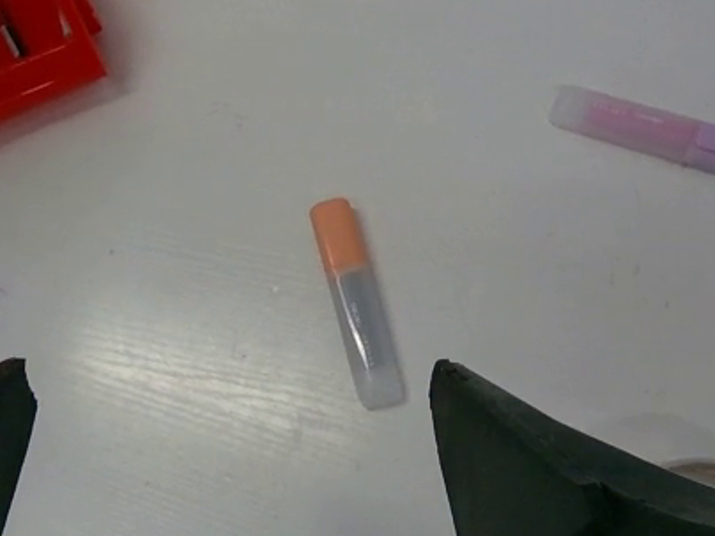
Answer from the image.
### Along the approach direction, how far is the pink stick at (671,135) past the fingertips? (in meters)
Approximately 0.217 m.

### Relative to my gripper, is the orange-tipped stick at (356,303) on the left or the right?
For the orange-tipped stick at (356,303), it's right.

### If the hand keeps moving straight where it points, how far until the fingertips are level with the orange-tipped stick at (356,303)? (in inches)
6.3 in.

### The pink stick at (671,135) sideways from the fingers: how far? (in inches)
That's 8.8 in right.

